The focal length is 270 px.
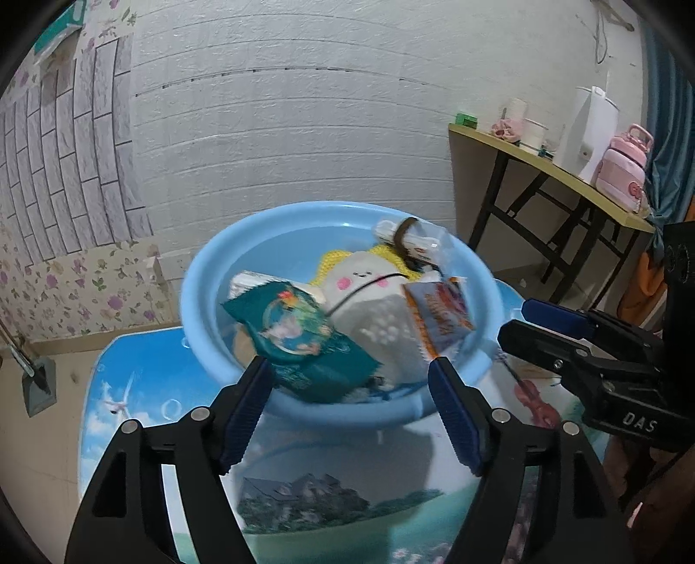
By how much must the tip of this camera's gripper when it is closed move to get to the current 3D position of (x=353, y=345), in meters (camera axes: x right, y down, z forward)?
(0.003, -0.003, 0.020)

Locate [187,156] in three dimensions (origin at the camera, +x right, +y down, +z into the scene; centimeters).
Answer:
(-39.9, -33.1, 51.0)

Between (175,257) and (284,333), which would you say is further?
(175,257)

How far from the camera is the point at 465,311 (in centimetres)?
16.8

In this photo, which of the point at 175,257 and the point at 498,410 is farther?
the point at 175,257

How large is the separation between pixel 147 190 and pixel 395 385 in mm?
734

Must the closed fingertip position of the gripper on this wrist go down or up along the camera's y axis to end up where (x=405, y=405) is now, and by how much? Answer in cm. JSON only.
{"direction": "down", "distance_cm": 2.0}

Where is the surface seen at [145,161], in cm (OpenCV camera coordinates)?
(-51.0, -32.5, 46.5)

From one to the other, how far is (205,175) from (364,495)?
71.0 centimetres

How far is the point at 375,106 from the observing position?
1.908ft

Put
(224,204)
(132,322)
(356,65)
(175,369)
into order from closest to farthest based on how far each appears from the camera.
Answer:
(175,369)
(356,65)
(224,204)
(132,322)

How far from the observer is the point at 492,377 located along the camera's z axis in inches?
9.47

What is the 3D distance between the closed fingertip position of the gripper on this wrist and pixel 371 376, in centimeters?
2.5

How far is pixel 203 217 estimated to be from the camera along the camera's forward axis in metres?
0.633

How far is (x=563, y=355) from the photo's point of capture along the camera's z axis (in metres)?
0.091

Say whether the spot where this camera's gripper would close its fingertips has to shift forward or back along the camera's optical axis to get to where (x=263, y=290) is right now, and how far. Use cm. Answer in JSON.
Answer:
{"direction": "forward", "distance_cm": 2.1}

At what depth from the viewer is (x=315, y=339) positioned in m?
0.143

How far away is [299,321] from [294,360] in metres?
0.023

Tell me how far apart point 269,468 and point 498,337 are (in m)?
0.181

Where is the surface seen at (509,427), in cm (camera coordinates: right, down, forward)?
(4.9, 4.2, 6.3)

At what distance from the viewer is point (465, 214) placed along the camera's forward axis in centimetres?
92.1

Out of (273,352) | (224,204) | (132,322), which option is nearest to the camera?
(273,352)

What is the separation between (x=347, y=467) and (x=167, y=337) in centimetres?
22.8

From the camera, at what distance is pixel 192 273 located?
180mm

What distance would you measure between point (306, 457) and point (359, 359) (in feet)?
0.329

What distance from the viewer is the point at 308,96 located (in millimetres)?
516

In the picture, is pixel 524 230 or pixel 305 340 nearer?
pixel 305 340
